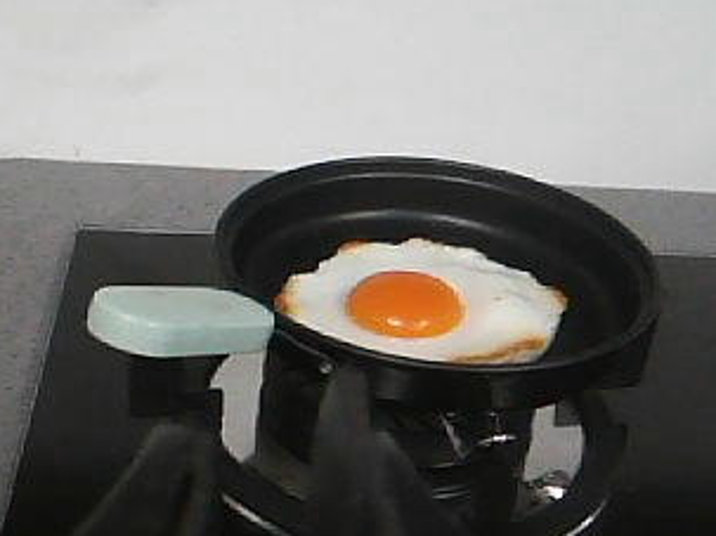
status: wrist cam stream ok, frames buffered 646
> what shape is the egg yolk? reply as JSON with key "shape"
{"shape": "round"}
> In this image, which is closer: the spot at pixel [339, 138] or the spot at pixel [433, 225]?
The spot at pixel [433, 225]
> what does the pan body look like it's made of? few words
Dark metal, probably nonstick coated
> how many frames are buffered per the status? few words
646 frames
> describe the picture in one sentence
A fried egg sits in a black frying pan with a pale green handle, on a black stove against a white backdrop.
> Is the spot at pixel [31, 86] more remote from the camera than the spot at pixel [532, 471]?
Yes
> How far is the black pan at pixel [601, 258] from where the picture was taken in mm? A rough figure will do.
467 mm
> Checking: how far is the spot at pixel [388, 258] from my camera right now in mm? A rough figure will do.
458 mm
